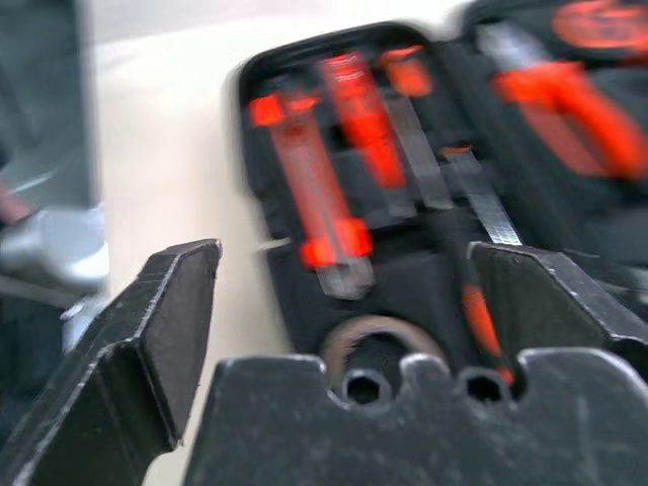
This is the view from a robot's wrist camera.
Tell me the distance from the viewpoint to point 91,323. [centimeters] approx. 6.2 cm
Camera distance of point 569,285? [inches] approx. 2.7 in
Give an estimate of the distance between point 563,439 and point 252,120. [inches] approx. 8.9 in
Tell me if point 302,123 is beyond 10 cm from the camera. yes
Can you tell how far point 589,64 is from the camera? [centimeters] approx. 25.2 cm
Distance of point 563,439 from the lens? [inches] approx. 1.7 in
